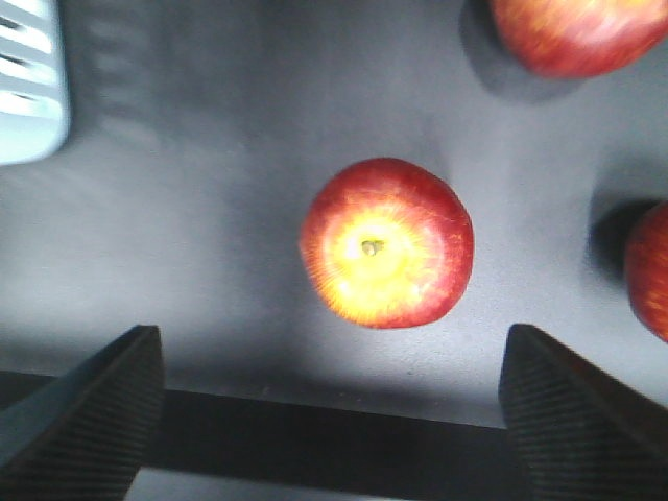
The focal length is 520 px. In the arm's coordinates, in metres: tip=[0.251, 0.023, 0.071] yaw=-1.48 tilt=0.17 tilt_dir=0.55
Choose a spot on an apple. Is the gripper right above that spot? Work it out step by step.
Apple: pixel (386, 239)
Going straight down, the gripper lands at: (347, 270)
Offset right in the picture ≈ 0.014 m
Offset up in the picture ≈ 0.013 m
Picture right, in the arm's axes = (cos(yaw), sin(yaw)) = (cos(-1.48), sin(-1.48)) = (0.091, -0.996)
Picture up, in the arm's axes = (-sin(yaw), cos(yaw)) = (0.996, 0.091)
Move = offset right × picture right + offset up × picture up = 0.014 × (0.091, -0.996) + 0.013 × (0.996, 0.091) = (0.014, -0.013) m
New position = tip + move = (0.251, 0.023) + (0.014, -0.013) = (0.265, 0.010) m
Distance to move = √(0.014² + (-0.013)²) = 0.019 m
Lined up (within 0.02 m)? 0.019 < 0.02, so yes
